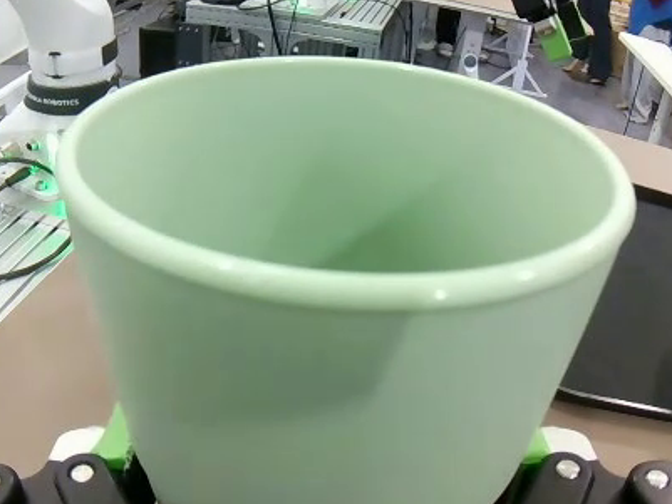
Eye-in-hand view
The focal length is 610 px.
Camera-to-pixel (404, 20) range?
Roughly 1974 mm
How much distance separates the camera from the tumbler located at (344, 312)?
Roughly 55 mm
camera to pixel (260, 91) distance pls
Roughly 111 mm
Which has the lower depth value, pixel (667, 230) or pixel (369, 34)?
Pixel (667, 230)
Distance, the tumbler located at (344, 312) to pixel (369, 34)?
Roughly 1653 mm
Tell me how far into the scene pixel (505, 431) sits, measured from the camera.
Roughly 73 mm
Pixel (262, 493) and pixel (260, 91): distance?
Roughly 72 mm
